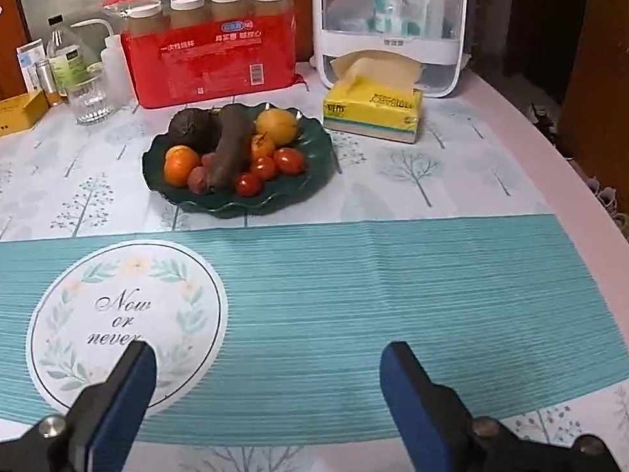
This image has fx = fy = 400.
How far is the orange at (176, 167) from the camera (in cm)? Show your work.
Physical span ~ 4.8 cm
Endpoints: (167, 182), (189, 148)
Span in the image = sqrt((189 - 167)**2 + (182 - 148)**2) = 40 px
Depth = focal length * physical span / span in the image = 400 * 4.8 / 40 = 48.0 cm
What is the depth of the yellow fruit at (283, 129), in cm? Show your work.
Physical span ~ 5.5 cm
Endpoints: (261, 114), (296, 138)
Span in the image = sqrt((296 - 261)**2 + (138 - 114)**2) = 42 px
Depth = focal length * physical span / span in the image = 400 * 5.5 / 42 = 52.4 cm
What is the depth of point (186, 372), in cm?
30.4
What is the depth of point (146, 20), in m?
0.531
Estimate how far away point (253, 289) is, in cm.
36.2
